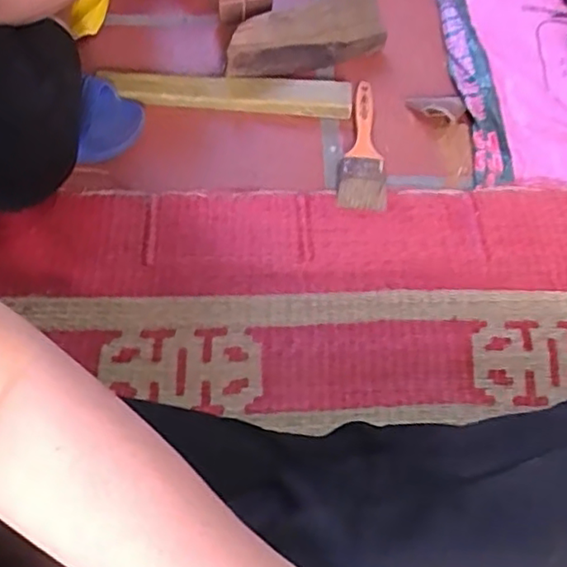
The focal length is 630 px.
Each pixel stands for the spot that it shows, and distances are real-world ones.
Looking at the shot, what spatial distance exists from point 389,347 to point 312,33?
36.2 cm

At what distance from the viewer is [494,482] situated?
1.211 ft

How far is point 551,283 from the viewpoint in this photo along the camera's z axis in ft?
1.99

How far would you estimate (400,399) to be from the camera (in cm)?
55.4

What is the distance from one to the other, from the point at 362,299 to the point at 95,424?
352 mm

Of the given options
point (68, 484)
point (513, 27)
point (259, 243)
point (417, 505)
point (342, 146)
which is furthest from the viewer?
point (513, 27)

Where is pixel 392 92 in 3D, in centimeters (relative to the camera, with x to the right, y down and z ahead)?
(12.5, -21.9, 72.2)

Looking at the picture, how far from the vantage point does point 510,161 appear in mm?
663

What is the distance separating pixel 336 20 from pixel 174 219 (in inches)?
11.32

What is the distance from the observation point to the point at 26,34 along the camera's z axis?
0.57 m

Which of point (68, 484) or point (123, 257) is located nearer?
point (68, 484)

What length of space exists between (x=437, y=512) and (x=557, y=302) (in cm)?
32.6

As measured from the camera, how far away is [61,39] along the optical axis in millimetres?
593

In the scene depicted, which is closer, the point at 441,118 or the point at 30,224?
the point at 30,224

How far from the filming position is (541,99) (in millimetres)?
709

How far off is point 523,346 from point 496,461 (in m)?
0.22

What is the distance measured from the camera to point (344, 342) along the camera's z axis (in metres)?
0.57

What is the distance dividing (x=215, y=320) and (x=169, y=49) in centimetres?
36.3

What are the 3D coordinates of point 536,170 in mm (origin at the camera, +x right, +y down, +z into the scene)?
(265, -118, 660)

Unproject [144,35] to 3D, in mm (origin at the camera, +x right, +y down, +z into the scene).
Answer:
(-166, -298, 757)

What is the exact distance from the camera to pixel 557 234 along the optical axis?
62.5 centimetres

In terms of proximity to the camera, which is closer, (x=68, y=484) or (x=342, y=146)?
(x=68, y=484)

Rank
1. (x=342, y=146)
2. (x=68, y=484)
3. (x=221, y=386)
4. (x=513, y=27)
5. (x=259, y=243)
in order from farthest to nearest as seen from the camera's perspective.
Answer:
(x=513, y=27), (x=342, y=146), (x=259, y=243), (x=221, y=386), (x=68, y=484)
